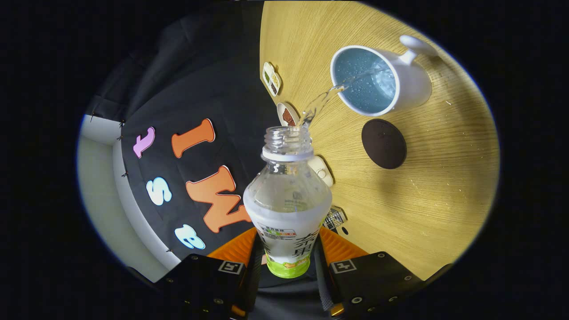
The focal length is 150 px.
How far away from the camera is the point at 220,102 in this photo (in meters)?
0.73

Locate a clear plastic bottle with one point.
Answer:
(288, 200)

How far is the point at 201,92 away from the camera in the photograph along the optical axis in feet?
2.35

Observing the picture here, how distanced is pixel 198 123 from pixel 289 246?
2.902 ft

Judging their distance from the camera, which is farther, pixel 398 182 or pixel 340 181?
pixel 340 181

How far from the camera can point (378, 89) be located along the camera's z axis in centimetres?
12.6

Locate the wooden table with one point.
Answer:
(426, 195)

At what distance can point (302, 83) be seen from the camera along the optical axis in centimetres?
34.5

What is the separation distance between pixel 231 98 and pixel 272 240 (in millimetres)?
884

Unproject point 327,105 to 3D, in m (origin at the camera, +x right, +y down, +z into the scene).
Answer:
(0.096, -0.167, 0.315)

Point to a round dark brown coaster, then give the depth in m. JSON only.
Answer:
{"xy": [383, 143], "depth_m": 0.212}

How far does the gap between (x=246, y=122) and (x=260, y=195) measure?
74.0 cm

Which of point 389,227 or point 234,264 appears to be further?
point 389,227

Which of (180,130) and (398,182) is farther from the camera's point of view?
(180,130)

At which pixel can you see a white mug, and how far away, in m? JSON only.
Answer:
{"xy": [380, 80], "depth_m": 0.121}

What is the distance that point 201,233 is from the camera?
2.282ft

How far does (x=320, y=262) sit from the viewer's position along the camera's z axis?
0.261 ft

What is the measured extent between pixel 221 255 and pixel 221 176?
698 mm

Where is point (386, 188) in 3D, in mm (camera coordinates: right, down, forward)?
(215, 57, 260)

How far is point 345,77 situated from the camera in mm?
108

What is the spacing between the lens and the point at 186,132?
0.70 m
